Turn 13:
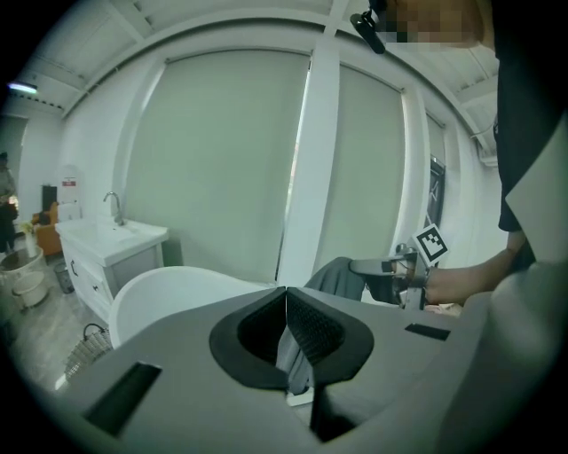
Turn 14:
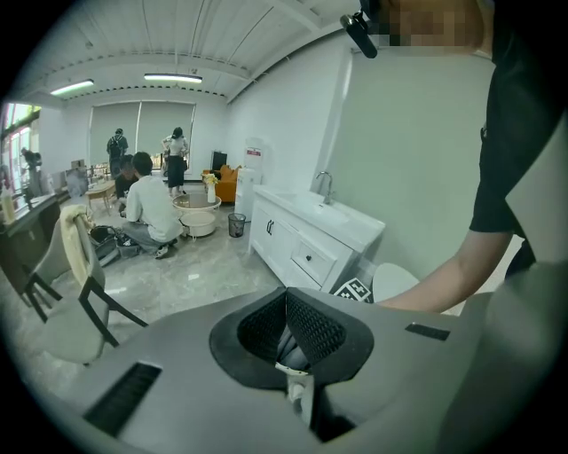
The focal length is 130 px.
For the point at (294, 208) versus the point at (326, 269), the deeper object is the point at (294, 208).
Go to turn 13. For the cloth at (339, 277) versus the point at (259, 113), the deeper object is the point at (259, 113).
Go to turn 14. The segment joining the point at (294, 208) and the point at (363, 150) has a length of 36 in.
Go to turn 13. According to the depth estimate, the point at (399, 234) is 43 in from the camera.
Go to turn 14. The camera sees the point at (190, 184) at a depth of 151 in.
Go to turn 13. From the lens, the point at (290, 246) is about 33 in away.
